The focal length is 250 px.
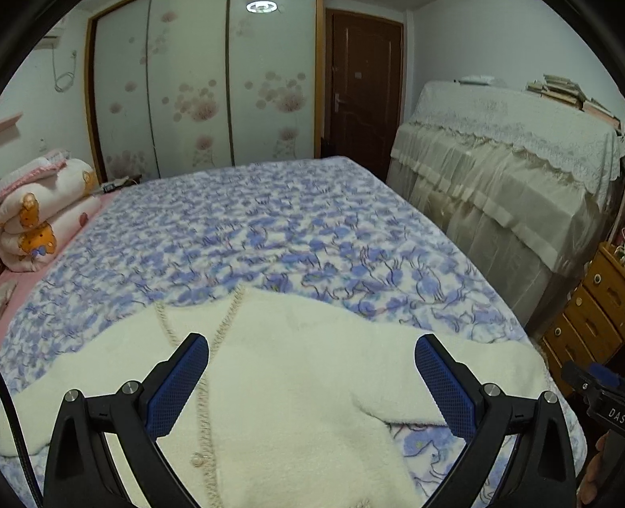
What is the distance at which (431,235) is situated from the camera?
658 mm

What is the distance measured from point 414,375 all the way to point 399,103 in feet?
9.548

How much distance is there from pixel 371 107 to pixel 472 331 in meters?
2.657

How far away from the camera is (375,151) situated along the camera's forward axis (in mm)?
2629

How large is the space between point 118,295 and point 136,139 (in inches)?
74.46

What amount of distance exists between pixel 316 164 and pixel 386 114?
1.766 metres

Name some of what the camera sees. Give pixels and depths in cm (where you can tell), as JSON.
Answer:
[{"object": "brown door", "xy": [362, 87], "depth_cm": 219.1}, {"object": "cream fleece cardigan", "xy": [294, 355], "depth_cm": 36.9}, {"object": "folded pink quilt", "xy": [38, 211]}, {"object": "wooden drawer chest", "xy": [594, 311]}]

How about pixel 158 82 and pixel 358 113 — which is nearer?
pixel 158 82

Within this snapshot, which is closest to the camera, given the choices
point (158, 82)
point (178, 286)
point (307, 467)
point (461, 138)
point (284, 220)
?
point (307, 467)

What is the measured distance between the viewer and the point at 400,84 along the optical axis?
7.194 feet

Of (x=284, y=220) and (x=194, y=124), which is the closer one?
(x=284, y=220)

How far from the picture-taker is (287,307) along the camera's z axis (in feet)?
1.460

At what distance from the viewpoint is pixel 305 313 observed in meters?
0.436

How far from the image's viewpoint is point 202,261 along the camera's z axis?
57.9 centimetres

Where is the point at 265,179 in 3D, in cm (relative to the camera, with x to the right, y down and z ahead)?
(-22.4, -36.1, 113.0)

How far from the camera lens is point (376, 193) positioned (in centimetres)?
91.5

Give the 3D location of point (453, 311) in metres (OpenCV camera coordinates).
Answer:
(0.292, 0.116, 0.437)

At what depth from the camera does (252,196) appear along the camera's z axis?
94.9 centimetres
